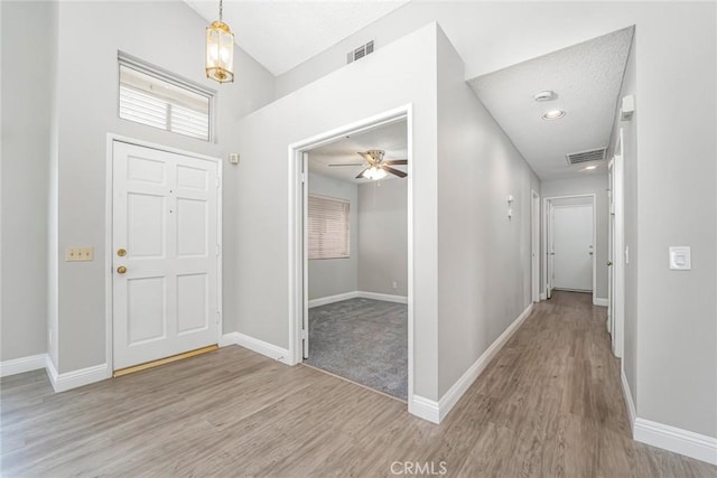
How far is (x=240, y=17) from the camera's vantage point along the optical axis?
350 cm

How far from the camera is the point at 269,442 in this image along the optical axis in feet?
6.13

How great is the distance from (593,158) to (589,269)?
3.55 meters

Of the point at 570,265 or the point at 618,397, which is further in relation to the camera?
the point at 570,265

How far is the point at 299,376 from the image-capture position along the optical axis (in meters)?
2.77

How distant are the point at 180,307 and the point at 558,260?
8164 mm

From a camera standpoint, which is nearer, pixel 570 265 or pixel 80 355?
pixel 80 355

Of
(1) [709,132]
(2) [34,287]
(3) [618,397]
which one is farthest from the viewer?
(2) [34,287]

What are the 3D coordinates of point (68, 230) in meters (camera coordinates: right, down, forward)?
(-2.43, -0.08, 2.55)

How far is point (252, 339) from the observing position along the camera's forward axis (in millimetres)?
3438

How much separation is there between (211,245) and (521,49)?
349cm

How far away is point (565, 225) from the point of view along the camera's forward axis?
7.61m

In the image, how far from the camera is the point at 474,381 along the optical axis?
2658 mm

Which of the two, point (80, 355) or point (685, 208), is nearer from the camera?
point (685, 208)

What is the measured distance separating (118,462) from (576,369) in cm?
360

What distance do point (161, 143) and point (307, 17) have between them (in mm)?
2124

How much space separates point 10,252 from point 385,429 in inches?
143

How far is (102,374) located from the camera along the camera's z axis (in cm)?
268

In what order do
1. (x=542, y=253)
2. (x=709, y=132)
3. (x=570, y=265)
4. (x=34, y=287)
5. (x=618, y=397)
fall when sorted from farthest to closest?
(x=570, y=265) → (x=542, y=253) → (x=34, y=287) → (x=618, y=397) → (x=709, y=132)

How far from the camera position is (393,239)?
632cm

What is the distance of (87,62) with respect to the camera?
264 cm

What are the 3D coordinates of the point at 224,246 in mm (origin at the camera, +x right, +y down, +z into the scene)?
(-1566, 92, 3559)

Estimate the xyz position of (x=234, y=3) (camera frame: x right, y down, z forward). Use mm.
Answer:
(-1370, -2603, 3367)
